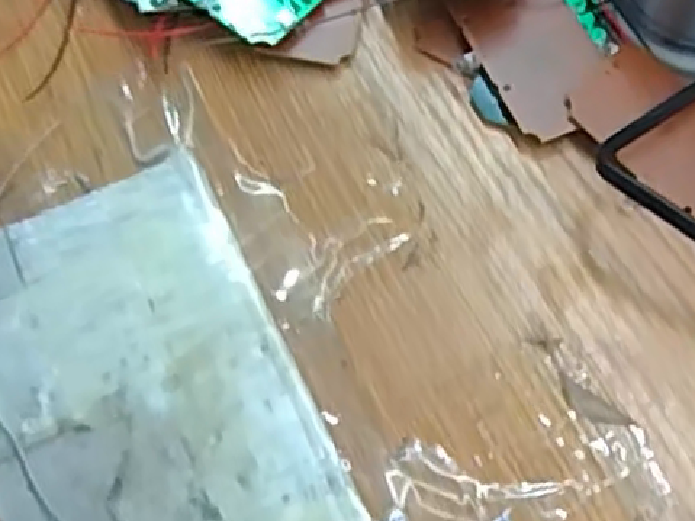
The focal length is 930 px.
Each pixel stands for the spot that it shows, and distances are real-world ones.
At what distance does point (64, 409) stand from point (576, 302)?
5.55 inches

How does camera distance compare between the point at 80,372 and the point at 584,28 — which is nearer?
the point at 80,372

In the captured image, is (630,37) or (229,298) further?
(630,37)

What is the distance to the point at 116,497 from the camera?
24.5 centimetres

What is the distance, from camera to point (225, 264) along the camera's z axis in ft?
0.893

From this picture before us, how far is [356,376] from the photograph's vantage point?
0.847ft

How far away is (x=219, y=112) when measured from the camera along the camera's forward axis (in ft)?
0.987

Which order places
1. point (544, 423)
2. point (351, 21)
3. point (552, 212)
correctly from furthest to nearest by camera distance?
point (351, 21) → point (552, 212) → point (544, 423)

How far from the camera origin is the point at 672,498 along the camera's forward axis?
9.40 inches

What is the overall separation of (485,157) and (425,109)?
0.027 meters

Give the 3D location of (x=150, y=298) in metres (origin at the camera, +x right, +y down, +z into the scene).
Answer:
(-0.054, 0.010, 0.267)

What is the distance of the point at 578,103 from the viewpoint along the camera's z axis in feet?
0.926

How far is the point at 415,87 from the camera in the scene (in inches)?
11.89

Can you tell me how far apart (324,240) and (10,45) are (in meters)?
0.127

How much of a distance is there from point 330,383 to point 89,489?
2.54 inches

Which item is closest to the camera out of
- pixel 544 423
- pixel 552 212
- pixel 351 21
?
pixel 544 423

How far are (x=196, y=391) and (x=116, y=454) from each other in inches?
0.96

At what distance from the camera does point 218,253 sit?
10.77 inches

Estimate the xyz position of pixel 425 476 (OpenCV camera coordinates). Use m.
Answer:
(0.021, 0.056, 0.246)

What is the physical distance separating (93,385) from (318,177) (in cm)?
8.7

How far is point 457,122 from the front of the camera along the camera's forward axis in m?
0.294

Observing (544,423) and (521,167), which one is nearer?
(544,423)

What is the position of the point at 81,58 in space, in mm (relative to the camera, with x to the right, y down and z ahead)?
(-85, -66, 311)
